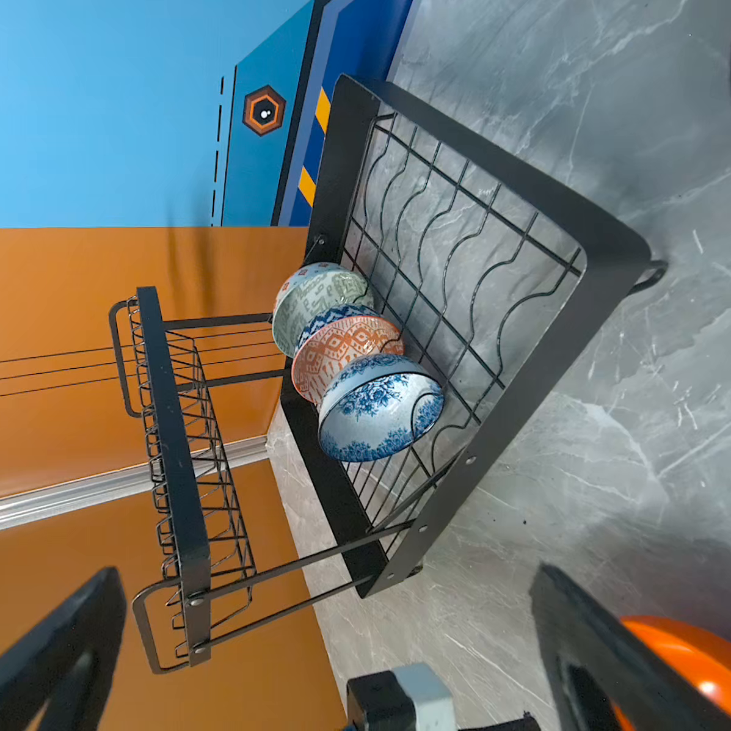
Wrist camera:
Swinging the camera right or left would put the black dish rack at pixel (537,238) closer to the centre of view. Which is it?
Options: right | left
right
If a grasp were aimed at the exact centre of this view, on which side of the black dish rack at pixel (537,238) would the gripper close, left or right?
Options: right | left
left
